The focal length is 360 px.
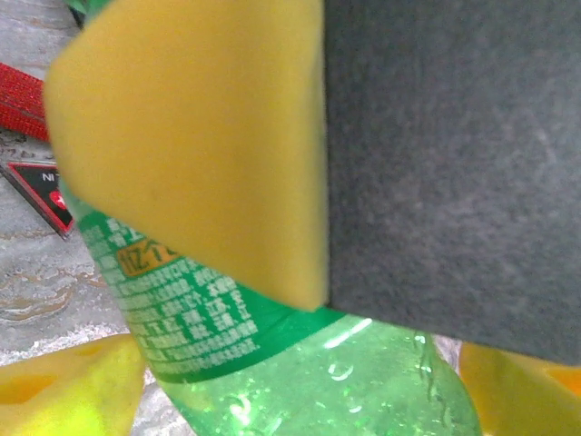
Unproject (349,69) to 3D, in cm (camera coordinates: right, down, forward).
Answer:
(0.4, -1.1, 2.7)

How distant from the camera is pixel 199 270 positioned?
0.05m

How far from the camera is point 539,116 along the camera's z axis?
2.9 centimetres

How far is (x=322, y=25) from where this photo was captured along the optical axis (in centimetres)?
2.7

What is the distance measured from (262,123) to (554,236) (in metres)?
0.03

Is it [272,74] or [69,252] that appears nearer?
[272,74]

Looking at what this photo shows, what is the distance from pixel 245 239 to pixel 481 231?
21 millimetres

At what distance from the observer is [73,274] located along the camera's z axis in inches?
9.06

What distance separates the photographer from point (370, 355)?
60 mm

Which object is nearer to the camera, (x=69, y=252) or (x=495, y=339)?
(x=495, y=339)

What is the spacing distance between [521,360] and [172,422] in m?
0.22

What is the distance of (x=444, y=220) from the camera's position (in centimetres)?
3.0

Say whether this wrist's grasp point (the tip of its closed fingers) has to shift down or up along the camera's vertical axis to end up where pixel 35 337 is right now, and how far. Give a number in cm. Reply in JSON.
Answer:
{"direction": "down", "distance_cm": 3.4}

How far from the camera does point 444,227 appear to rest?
0.098 feet

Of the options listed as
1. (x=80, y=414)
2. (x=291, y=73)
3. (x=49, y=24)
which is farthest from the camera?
(x=49, y=24)

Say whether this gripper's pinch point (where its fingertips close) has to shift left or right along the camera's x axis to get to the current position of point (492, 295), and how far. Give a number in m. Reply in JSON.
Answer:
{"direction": "right", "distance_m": 0.017}

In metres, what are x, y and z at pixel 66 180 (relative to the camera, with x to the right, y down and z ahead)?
(-0.028, -0.005, 0.043)

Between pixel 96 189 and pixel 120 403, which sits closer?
pixel 96 189

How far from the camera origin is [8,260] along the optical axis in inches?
8.34

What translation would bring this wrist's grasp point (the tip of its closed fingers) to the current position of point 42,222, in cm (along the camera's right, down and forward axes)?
(-16.8, -3.2, 14.0)

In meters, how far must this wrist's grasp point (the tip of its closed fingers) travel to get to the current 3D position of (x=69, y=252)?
0.21

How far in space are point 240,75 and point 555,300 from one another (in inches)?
1.40

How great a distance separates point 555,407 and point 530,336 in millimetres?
38

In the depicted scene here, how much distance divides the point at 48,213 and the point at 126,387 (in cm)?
19.8

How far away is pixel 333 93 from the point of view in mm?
28

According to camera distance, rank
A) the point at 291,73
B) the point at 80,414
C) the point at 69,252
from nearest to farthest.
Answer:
the point at 291,73 < the point at 80,414 < the point at 69,252

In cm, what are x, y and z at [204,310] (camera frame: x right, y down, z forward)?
(-1.3, 1.3, 5.1)
